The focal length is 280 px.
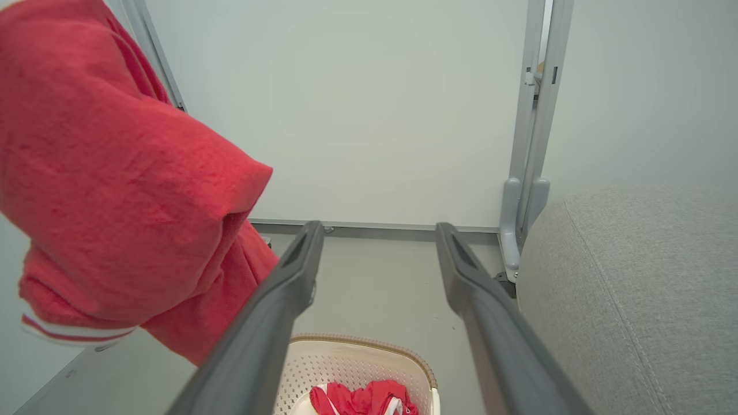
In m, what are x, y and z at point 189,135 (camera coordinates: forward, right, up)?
(0.130, -0.084, 0.033)

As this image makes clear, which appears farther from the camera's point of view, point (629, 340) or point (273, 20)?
point (273, 20)

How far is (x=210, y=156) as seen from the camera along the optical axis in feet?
0.441

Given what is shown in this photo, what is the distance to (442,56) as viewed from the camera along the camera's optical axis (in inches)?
25.15

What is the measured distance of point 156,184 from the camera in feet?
0.397

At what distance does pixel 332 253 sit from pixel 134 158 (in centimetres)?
83.9

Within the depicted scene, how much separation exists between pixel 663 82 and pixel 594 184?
0.248m

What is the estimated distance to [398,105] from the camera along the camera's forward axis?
71.8 centimetres

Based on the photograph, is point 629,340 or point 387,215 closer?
point 629,340

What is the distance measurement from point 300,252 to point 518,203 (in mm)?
784

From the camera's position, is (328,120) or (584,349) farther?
(328,120)

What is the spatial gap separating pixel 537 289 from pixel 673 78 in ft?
1.798

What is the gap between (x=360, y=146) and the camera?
31.42 inches

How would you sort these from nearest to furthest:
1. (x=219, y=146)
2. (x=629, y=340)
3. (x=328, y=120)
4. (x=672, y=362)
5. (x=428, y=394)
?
(x=219, y=146)
(x=672, y=362)
(x=629, y=340)
(x=428, y=394)
(x=328, y=120)

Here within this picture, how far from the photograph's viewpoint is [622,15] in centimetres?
52.1

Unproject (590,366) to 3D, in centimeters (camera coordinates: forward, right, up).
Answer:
(27.0, 21.9, -15.8)

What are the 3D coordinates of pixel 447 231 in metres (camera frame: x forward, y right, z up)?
(0.104, 0.029, -0.010)

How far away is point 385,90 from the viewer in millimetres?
706

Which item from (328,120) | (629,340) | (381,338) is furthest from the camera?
(328,120)

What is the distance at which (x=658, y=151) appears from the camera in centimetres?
61.8

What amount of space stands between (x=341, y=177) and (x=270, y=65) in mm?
357

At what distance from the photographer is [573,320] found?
1.039 ft

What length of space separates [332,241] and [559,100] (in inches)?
29.91
